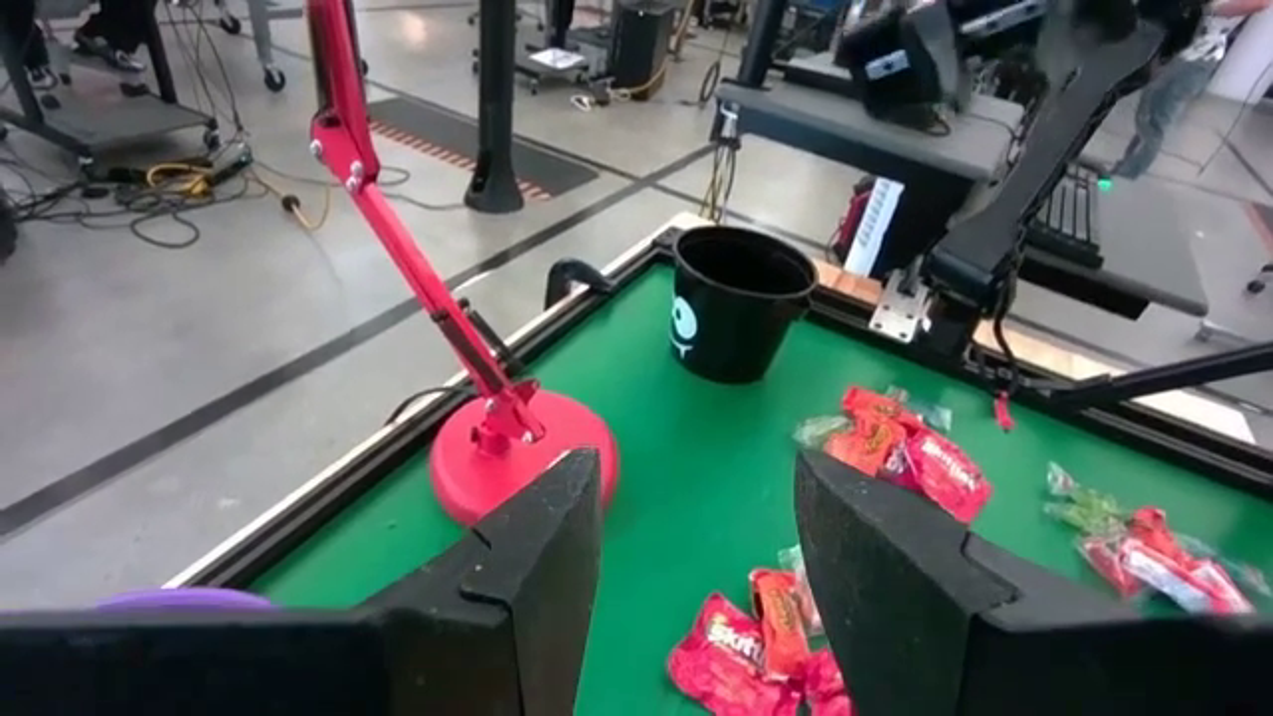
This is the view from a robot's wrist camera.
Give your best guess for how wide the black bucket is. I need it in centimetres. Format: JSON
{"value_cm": 12.8}
